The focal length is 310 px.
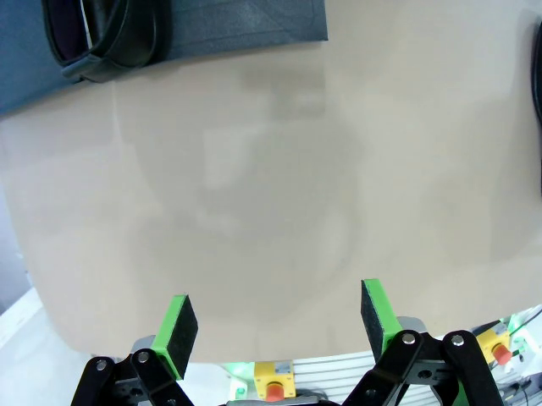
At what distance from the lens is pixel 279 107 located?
0.293m

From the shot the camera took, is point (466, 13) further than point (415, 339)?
Yes

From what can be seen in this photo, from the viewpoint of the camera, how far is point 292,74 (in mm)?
282

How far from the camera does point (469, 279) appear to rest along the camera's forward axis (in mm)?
351

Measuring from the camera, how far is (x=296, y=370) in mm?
573

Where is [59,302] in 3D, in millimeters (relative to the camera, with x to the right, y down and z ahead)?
(-329, 145, 378)

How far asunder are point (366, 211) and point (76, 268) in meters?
0.381

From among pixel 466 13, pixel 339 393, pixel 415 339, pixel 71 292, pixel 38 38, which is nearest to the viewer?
pixel 415 339

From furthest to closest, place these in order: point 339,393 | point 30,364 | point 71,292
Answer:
1. point 30,364
2. point 339,393
3. point 71,292

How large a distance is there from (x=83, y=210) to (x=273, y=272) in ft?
0.809

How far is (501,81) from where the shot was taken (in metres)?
0.271

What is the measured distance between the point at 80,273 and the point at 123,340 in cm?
12.1

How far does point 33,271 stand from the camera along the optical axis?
36.3 cm

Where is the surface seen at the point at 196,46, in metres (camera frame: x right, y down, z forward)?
(-0.062, -0.131, 0.220)

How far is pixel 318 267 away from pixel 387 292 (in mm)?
99

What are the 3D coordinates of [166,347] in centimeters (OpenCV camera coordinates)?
(-3.7, 4.8, 9.5)

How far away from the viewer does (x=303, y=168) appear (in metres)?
0.311

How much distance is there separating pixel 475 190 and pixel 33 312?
1785mm

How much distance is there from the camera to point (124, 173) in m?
0.315

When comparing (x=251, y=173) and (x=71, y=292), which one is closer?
(x=251, y=173)

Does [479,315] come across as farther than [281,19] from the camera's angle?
Yes

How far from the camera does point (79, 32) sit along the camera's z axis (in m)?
0.169

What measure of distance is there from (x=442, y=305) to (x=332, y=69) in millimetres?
333
